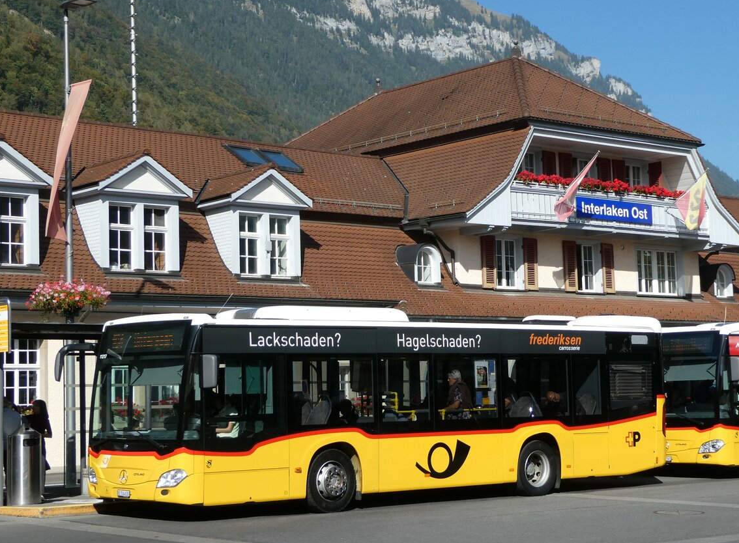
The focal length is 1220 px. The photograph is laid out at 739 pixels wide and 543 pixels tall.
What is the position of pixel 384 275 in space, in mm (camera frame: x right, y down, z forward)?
(376, 109, 31361)

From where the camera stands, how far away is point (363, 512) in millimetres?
17215

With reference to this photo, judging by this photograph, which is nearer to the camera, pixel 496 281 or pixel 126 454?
pixel 126 454

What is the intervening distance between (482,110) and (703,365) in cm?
1443

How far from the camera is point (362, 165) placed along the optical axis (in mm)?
35583

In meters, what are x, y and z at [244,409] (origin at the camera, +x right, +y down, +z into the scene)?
(-1.66, 1.83, 16.22)

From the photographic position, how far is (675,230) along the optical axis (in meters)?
37.0

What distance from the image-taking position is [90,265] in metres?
25.9

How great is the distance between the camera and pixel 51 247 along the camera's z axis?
2578 cm

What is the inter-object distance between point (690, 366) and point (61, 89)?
5435cm

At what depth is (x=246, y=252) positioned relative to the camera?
2887 cm

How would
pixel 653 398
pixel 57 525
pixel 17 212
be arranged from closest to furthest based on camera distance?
pixel 57 525, pixel 653 398, pixel 17 212

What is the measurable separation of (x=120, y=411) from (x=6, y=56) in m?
61.4

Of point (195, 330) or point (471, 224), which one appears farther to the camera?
point (471, 224)

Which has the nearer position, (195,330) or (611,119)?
(195,330)

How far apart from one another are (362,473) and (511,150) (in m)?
17.4

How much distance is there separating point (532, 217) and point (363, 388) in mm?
16633

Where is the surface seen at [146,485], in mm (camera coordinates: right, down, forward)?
(-2871, 2753, 15722)

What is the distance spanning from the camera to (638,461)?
2101cm

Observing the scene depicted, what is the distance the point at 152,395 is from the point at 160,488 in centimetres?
122

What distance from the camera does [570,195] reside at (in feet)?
110

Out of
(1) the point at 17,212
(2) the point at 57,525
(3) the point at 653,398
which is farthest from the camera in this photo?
(1) the point at 17,212

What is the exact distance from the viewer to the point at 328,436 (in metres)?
17.1
